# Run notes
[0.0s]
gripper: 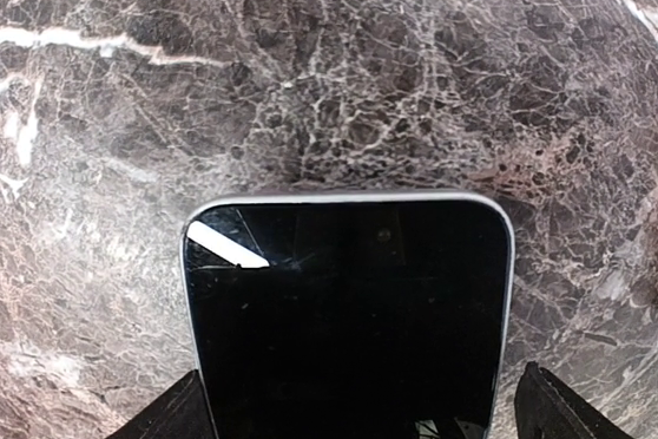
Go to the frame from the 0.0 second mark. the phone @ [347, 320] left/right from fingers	0.005 m to the left
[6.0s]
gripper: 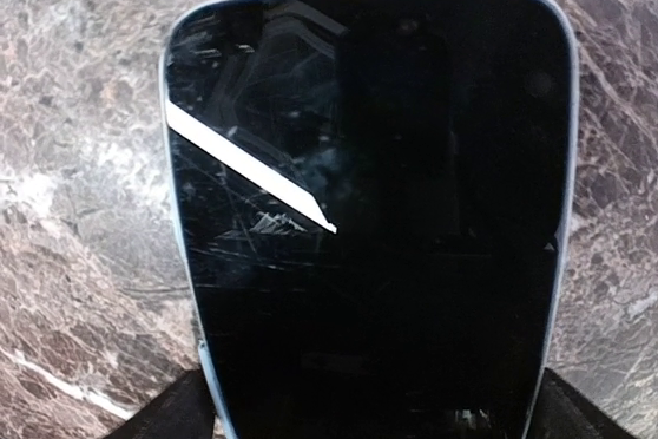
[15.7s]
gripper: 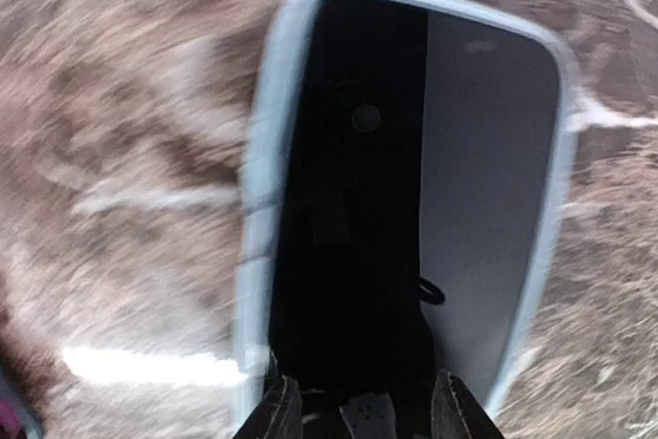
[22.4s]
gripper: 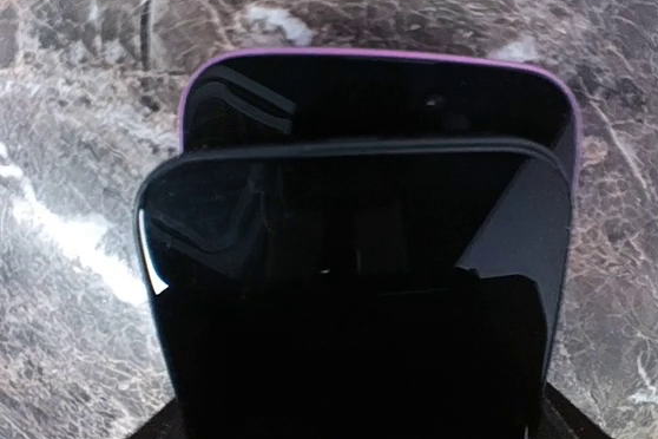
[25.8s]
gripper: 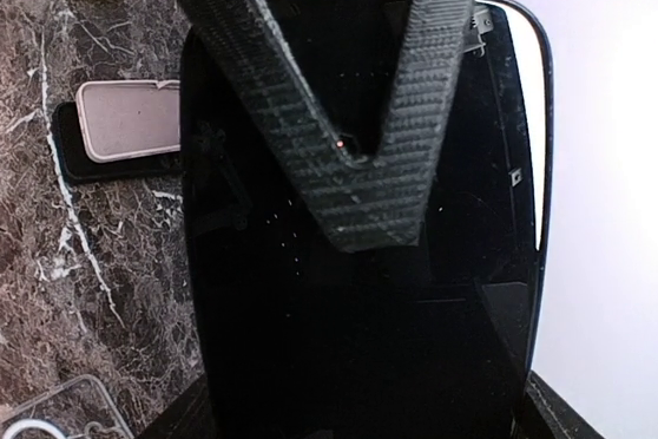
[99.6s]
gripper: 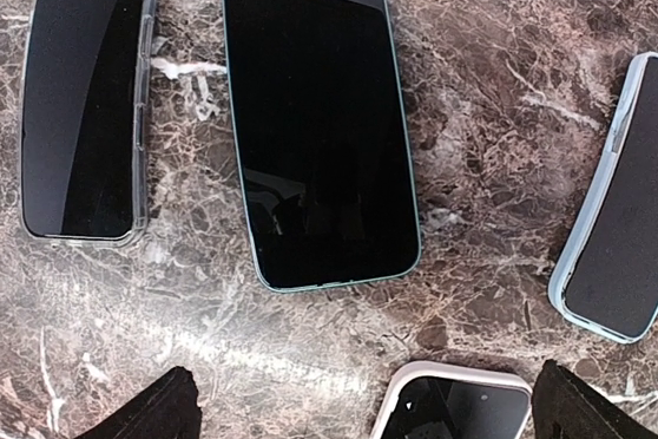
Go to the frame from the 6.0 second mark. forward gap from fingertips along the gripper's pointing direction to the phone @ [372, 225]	0.006 m
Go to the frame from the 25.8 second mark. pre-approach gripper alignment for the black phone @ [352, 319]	0.003 m to the left / 0.032 m up
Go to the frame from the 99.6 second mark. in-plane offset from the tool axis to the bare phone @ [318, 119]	0.020 m to the left / 0.043 m up
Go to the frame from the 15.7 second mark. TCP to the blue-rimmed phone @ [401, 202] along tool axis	0.032 m
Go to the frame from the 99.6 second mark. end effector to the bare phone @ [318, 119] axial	0.099 m
